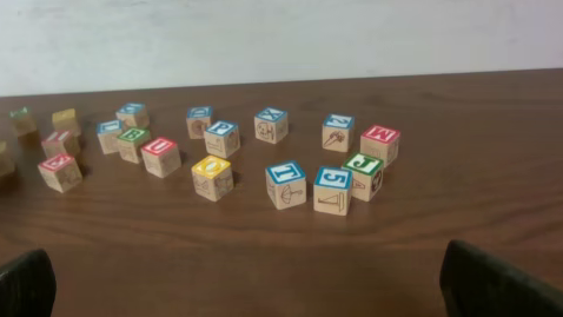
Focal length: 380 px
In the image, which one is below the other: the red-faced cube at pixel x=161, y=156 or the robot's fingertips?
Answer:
the robot's fingertips
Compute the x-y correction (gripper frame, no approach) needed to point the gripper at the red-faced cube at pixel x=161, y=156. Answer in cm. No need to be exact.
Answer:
9 centimeters left, then 11 centimeters down
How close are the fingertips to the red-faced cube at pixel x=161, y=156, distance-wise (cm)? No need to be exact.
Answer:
33 centimeters
